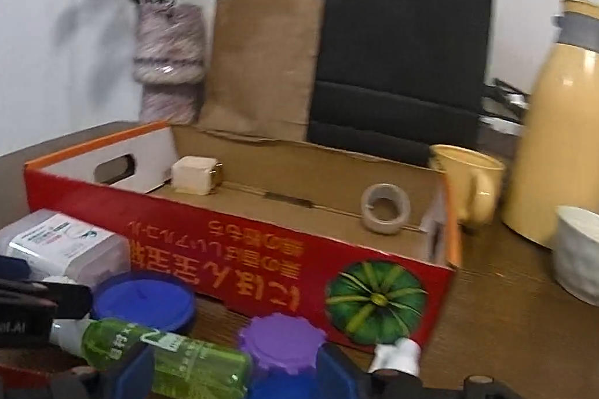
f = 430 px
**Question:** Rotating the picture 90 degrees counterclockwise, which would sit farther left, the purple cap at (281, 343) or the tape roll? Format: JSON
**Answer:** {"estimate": "the tape roll"}

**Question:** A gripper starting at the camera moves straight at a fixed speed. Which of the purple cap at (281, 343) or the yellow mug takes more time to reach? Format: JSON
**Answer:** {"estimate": "the yellow mug"}

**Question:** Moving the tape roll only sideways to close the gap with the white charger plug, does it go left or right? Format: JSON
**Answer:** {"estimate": "left"}

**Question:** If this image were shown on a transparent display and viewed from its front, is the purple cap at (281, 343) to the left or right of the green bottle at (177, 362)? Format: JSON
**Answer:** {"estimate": "right"}

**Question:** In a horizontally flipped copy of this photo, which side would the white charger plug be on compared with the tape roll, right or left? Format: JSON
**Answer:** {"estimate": "right"}

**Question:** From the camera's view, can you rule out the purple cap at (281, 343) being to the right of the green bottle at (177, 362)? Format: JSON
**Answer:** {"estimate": "no"}

